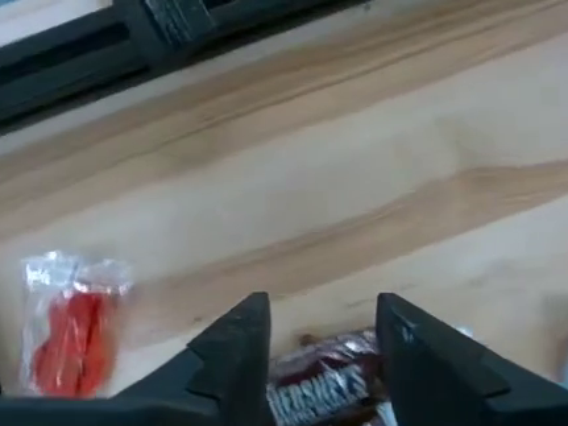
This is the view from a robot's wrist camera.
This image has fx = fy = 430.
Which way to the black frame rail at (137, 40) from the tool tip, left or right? left
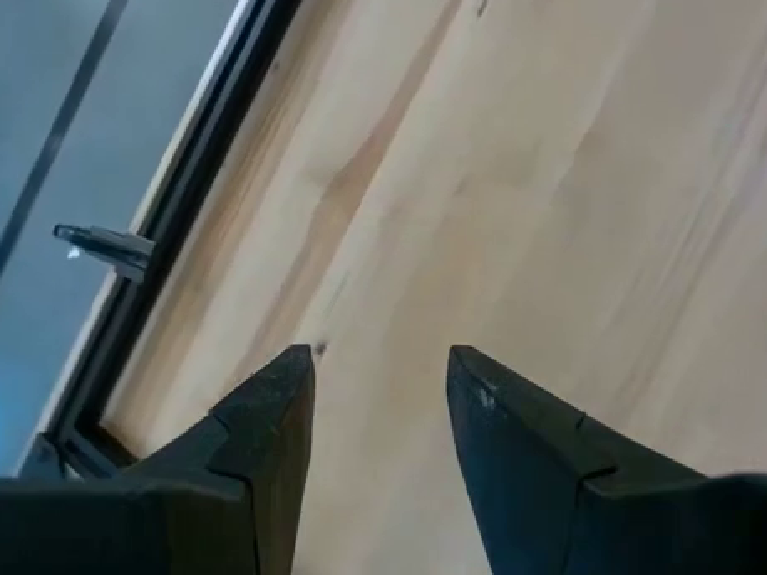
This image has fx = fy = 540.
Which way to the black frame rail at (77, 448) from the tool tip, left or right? left
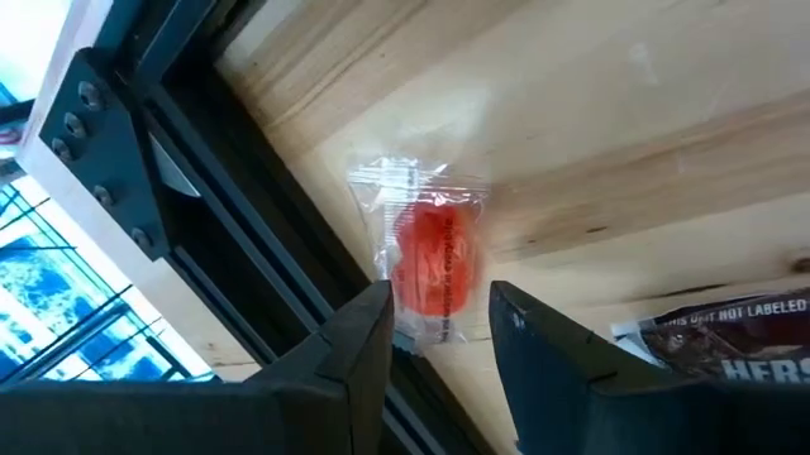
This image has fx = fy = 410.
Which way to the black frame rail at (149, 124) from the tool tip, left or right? left
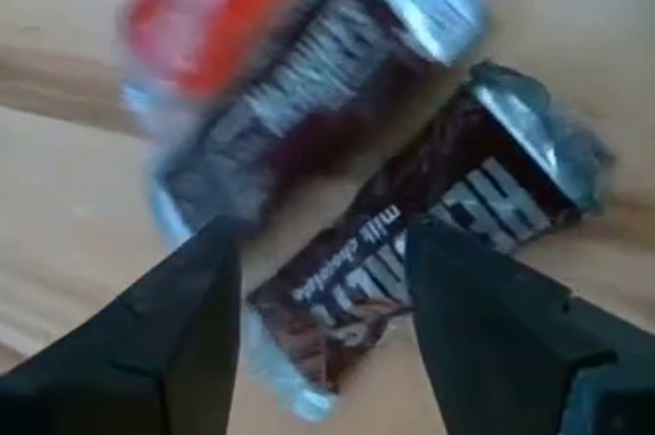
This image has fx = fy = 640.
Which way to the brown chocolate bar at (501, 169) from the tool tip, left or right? right
